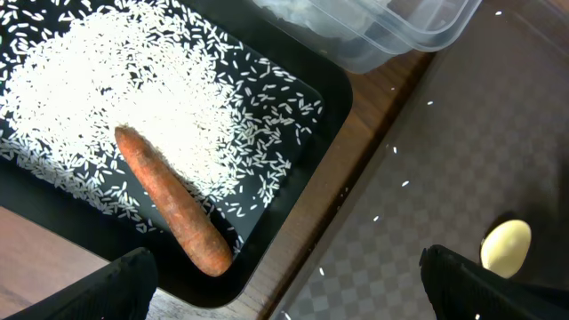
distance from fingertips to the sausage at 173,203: 132 mm.
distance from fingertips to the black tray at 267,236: 119 mm.
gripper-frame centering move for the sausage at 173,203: Left: 78 mm; down: 43 mm.
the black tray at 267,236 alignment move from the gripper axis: Left: 14 mm; down: 70 mm.
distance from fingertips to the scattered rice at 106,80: 202 mm.
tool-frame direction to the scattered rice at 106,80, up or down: Up.
